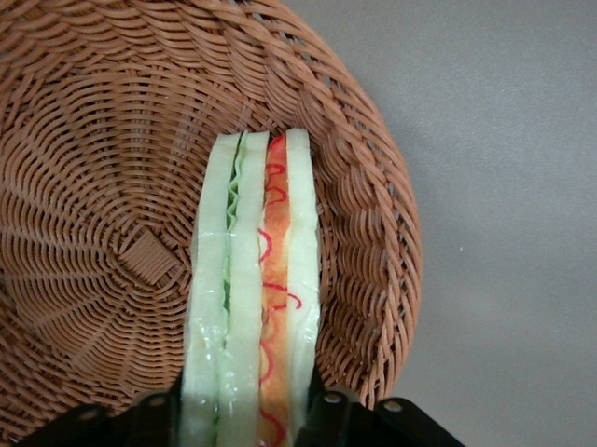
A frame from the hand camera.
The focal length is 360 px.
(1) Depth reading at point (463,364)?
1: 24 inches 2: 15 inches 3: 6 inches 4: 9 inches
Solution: 4
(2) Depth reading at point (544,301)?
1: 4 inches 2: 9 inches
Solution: 2
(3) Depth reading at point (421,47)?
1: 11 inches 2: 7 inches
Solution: 2
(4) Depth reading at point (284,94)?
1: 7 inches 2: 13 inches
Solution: 1
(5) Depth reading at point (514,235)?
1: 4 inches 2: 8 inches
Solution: 2
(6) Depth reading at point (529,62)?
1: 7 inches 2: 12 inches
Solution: 1
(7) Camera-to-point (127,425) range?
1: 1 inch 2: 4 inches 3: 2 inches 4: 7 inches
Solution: 2
